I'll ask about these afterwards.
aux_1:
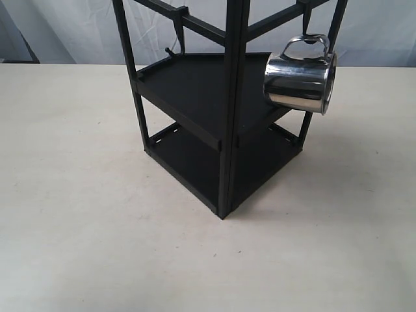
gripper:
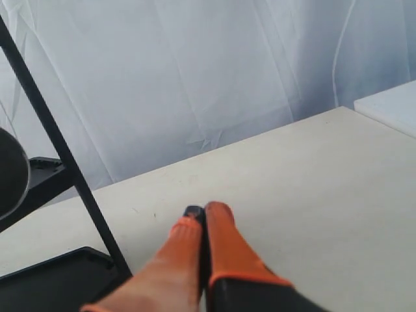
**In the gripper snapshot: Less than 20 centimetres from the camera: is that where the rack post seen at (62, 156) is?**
no

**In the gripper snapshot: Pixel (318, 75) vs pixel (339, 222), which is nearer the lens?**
pixel (339, 222)

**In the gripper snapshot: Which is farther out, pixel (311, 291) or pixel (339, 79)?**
pixel (339, 79)

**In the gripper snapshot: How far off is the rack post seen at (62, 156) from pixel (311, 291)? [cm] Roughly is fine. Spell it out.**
thirty centimetres

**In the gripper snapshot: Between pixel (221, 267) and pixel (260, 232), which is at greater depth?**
pixel (260, 232)

